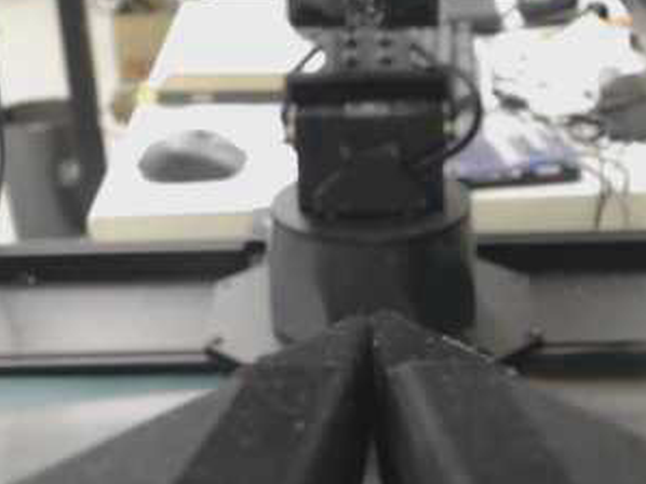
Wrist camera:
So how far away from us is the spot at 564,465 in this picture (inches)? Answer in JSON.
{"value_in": 3.9}
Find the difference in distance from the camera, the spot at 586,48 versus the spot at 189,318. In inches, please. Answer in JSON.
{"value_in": 26.1}
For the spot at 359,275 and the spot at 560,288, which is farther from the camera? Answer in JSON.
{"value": "spot at 560,288"}
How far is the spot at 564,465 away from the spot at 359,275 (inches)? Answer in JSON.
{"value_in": 26.6}
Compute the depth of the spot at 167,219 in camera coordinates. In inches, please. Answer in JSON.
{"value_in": 45.4}
